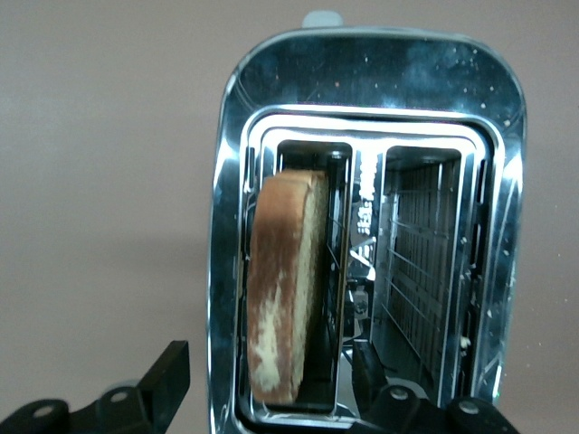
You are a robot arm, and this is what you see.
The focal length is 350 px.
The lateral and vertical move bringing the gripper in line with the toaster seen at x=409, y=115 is 6 cm right and 11 cm up.
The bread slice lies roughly 7 cm from the fingertips.
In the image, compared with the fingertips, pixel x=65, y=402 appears lower.
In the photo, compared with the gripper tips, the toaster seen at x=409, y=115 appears higher.
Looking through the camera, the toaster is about 16 cm away.
